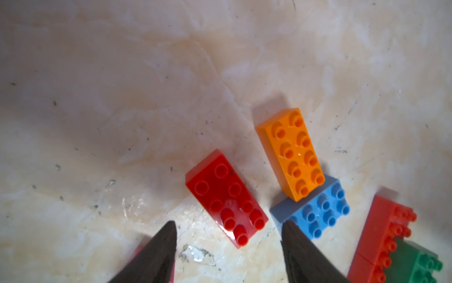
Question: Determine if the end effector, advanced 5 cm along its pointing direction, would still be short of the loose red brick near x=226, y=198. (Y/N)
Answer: N

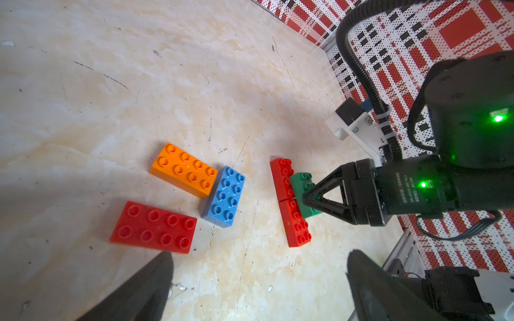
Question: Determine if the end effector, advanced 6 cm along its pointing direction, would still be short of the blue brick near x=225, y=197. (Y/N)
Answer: Y

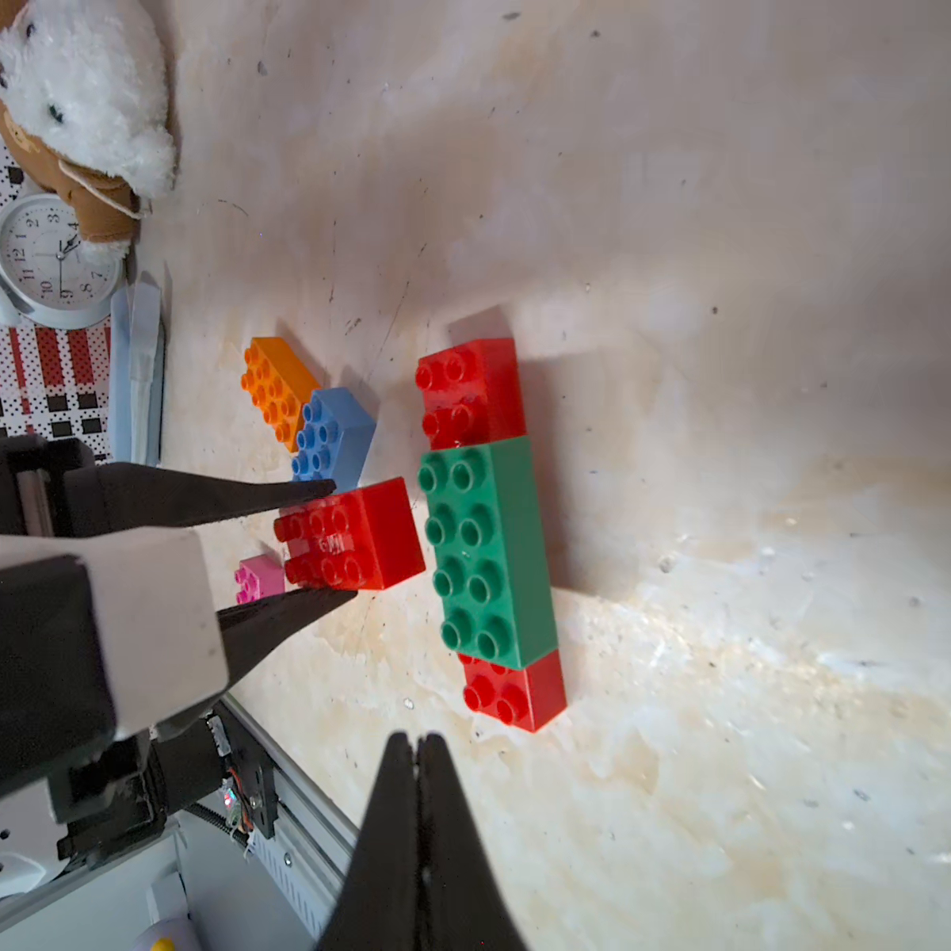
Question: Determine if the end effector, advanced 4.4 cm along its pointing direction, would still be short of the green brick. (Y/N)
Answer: Y

